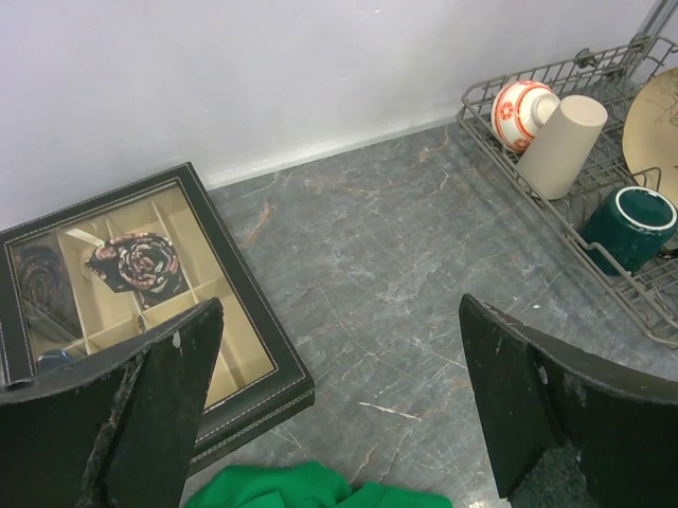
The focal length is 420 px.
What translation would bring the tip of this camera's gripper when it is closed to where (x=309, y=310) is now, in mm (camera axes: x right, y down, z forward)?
(-42, 49, 362)

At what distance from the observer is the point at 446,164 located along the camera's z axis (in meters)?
0.662

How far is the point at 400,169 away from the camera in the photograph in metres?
0.652

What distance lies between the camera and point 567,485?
7.9 cm

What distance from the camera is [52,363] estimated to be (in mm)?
403

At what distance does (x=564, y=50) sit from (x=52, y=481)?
914 mm

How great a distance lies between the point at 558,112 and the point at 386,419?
1.439ft

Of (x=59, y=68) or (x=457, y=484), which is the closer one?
(x=457, y=484)

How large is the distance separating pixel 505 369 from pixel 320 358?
38.8cm

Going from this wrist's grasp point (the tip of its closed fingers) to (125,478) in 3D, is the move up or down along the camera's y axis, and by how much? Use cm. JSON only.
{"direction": "down", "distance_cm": 2.8}

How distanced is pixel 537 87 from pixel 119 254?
2.035ft

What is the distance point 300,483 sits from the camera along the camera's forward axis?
0.371m

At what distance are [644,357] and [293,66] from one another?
0.567m

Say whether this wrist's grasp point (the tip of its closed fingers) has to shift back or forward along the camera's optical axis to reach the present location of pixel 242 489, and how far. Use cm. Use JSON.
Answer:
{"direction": "forward", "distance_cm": 21.7}

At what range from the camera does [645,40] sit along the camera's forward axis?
2.400ft

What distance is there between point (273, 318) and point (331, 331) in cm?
9.7

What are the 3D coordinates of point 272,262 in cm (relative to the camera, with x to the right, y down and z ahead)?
(-9.5, 1.0, 54.9)

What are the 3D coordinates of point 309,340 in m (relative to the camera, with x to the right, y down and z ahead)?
(-0.042, 0.100, 0.490)

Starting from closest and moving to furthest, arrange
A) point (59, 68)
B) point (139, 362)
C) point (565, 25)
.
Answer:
1. point (139, 362)
2. point (59, 68)
3. point (565, 25)

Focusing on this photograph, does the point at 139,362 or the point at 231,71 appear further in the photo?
the point at 231,71

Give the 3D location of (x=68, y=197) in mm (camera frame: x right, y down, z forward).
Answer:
(-373, -78, 554)

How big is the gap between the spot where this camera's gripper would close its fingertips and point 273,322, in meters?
0.281

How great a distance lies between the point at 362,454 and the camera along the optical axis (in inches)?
16.63

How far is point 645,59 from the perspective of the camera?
2.714 ft

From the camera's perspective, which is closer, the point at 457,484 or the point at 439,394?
the point at 457,484

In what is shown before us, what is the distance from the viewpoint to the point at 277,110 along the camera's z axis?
592mm

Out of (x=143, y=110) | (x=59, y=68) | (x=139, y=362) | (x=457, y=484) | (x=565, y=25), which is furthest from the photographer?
(x=565, y=25)
